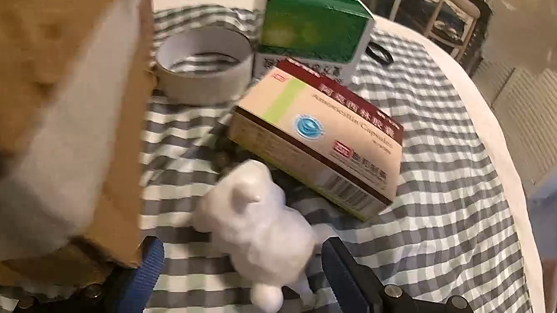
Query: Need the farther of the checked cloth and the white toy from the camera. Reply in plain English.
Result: I'd go with the checked cloth.
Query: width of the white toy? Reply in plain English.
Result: Best guess: 3.9 centimeters.
